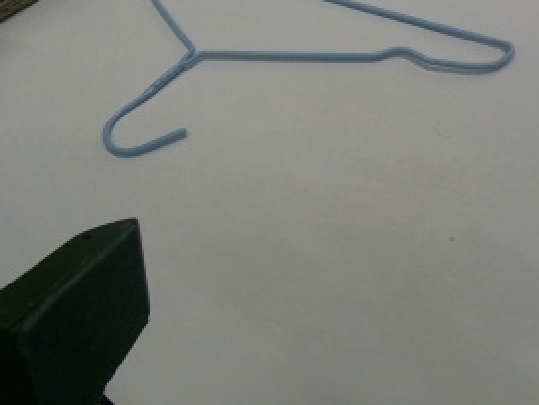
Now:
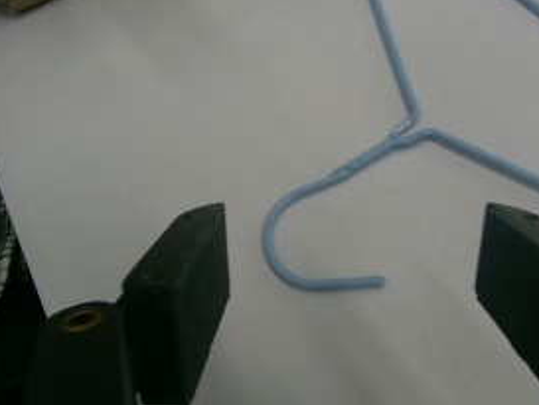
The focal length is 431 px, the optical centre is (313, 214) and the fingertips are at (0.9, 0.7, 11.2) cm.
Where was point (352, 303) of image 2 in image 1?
[169, 153]
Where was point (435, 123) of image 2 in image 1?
[207, 48]
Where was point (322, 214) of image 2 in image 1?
[142, 115]
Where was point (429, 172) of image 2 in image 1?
[209, 74]
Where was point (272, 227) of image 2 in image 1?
[109, 132]
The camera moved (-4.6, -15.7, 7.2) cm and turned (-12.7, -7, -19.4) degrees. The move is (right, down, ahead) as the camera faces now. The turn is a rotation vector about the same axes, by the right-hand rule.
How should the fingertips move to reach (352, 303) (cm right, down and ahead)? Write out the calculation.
In image 1: (169, 153)
Lens distortion: small
Corrected for the turn = (169, 153) rotated by (12.7, 7, 19.4) degrees = (263, 17)
Disparity in y = 17 - 303 = -286 px
Pixels from centre = 17 - 214 = -197 px
Depth = (focal length · move down - pixels from centre · move ahead) / disparity = (431 · (-15.7) - (-197) · 7.2) / (-286) = (-6766.7 - (-1418.4)) / (-286) = -5348.3 / (-286) = 18.7 cm
Right of the camera = (x - centre x) · depth / focal length = (352 - 313) · 18.7 / 431 = 1.7 cm
Down from the camera = (y - centre y) · depth / focal length = (303 - 214) · 18.7 / 431 = 3.9 cm
Offset = (right, down, depth) - fingertips = (1.7, 3.9, 18.7) - (0.9, 0.7, 11.2) = (0.8, 3.2, 7.5) cm
Would the fingertips close on that exact spot? no
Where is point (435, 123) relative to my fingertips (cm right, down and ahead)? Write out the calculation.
In image 1: (207, 48)
Lens distortion: small
Corrected for the turn = (207, 48) rotated by (12.7, 7, 19.4) degrees = (335, -90)
Disparity in y = -90 - 123 = -213 px
Pixels from centre = -90 - 214 = -304 px
Depth = (focal length · move down - pixels from centre · move ahead) / disparity = (431 · (-15.7) - (-304) · 7.2) / (-213) = (-6766.7 - (-2188.8)) / (-213) = -4577.9 / (-213) = 21.5 cm
Right of the camera = (x - centre x) · depth / focal length = (435 - 313) · 21.5 / 431 = 6.1 cm
Down from the camera = (y - centre y) · depth / focal length = (123 - 214) · 21.5 / 431 = -4.5 cm
Offset = (right, down, depth) - fingertips = (6.1, -4.5, 21.5) - (0.9, 0.7, 11.2) = (5.2, -5.2, 10.3) cm
Would the fingertips close on that exact spot? no
